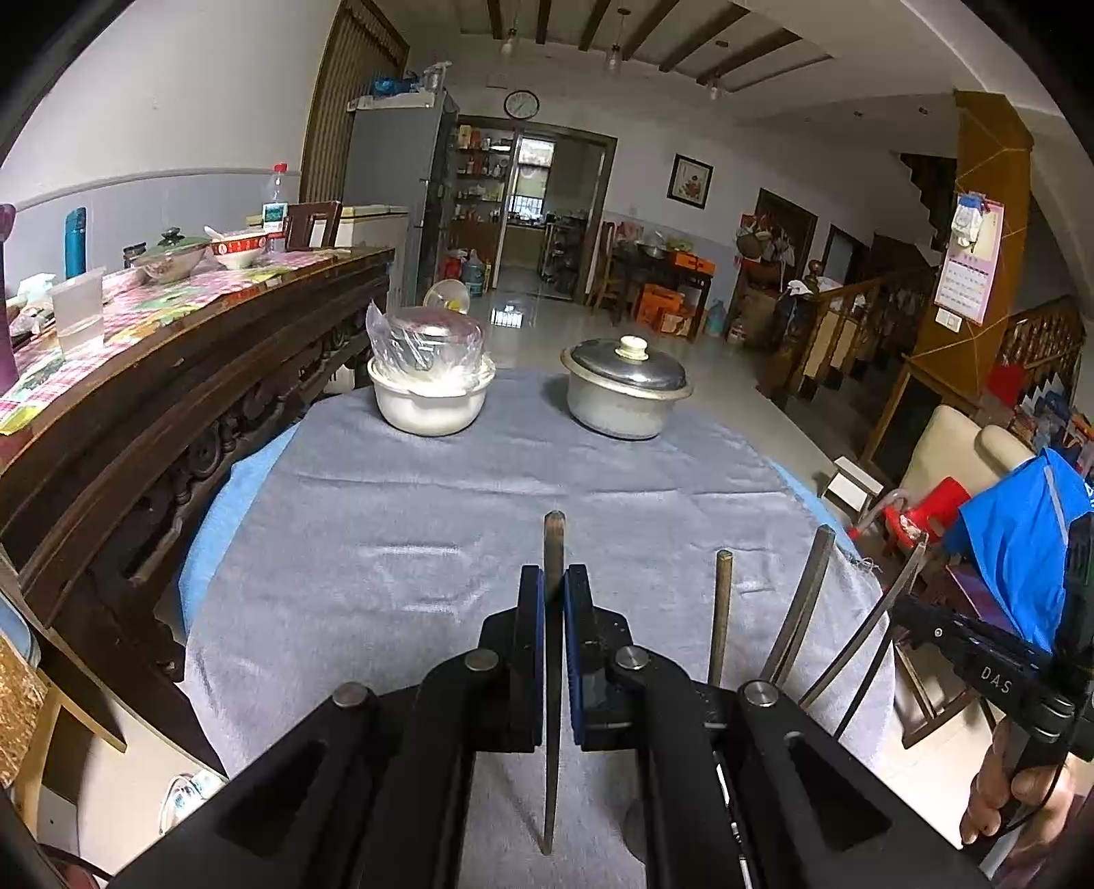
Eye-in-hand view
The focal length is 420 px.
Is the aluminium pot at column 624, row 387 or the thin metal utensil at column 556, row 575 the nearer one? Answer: The thin metal utensil
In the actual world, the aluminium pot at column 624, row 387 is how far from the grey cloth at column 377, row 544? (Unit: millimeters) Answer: 402 mm
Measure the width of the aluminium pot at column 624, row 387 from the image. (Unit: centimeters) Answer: 20 cm
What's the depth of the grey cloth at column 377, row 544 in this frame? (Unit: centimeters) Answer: 39 cm
